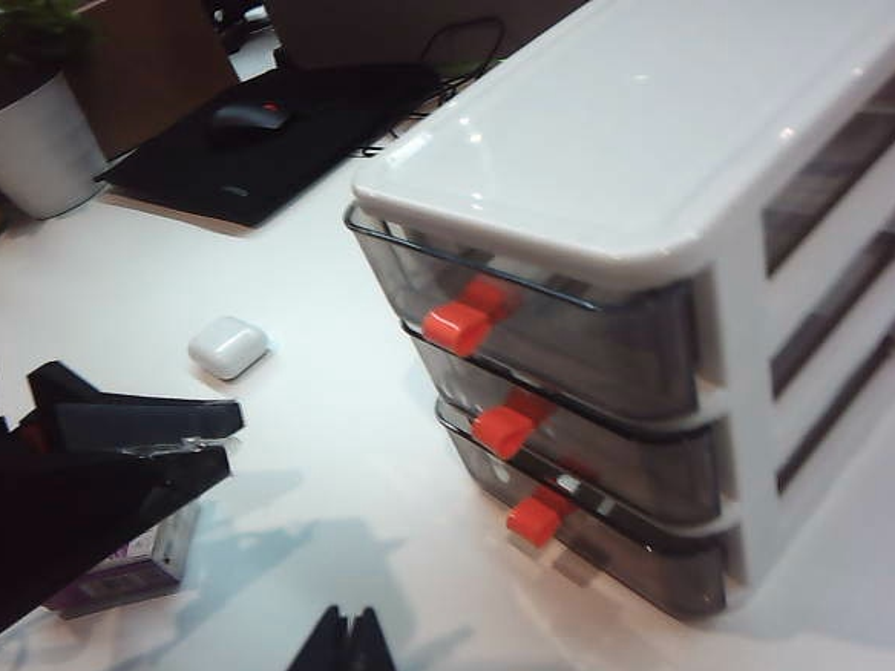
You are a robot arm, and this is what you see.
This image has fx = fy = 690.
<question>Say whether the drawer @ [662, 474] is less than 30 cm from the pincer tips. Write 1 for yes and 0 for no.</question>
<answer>1</answer>
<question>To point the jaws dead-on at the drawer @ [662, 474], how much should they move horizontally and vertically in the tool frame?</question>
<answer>right: 7.9 cm and down: 5.4 cm</answer>
